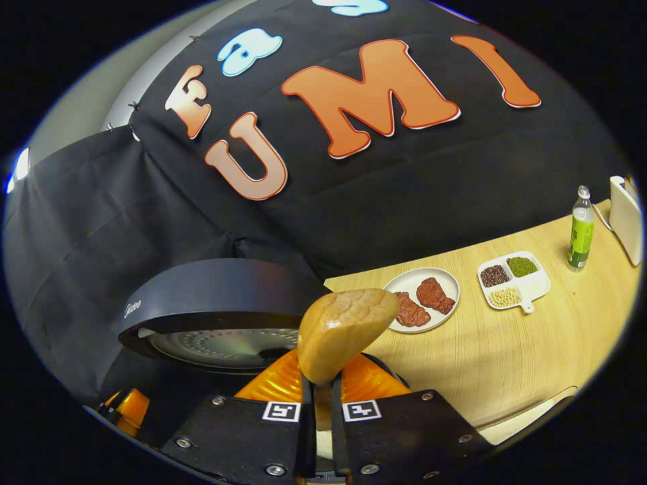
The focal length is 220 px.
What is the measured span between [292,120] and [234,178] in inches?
12.89

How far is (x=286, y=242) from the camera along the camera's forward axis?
2.828ft

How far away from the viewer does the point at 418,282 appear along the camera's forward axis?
528 millimetres

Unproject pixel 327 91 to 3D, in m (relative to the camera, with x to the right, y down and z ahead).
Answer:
(0.014, -0.430, 0.414)

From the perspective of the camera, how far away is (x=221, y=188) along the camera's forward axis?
2.501ft

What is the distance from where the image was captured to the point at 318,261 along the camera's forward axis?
0.832 meters

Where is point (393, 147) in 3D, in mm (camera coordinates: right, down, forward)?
(178, -274, 482)

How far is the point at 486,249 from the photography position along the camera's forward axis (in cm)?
48.6

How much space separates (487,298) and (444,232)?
28.7 cm

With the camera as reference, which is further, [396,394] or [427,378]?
[427,378]

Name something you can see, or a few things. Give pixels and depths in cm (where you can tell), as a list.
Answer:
- white plate (421, 276): 53.8 cm
- green bottle (579, 232)
- wooden spoon (345, 330): 7.6 cm

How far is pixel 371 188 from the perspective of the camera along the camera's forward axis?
1.898 ft

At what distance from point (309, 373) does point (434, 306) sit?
0.429 metres

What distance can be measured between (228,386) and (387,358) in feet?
2.165

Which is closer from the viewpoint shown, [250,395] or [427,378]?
[250,395]

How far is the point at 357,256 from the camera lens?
0.756 metres

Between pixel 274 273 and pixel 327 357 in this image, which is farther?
pixel 274 273

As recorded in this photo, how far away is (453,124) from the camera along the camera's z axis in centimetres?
38.3
